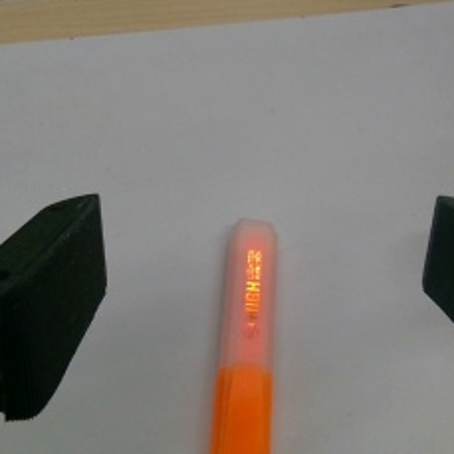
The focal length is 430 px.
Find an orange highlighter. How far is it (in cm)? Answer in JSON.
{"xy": [244, 369], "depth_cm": 18.6}
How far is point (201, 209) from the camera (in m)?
0.249
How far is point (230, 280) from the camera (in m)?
0.213
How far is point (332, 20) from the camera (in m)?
0.391
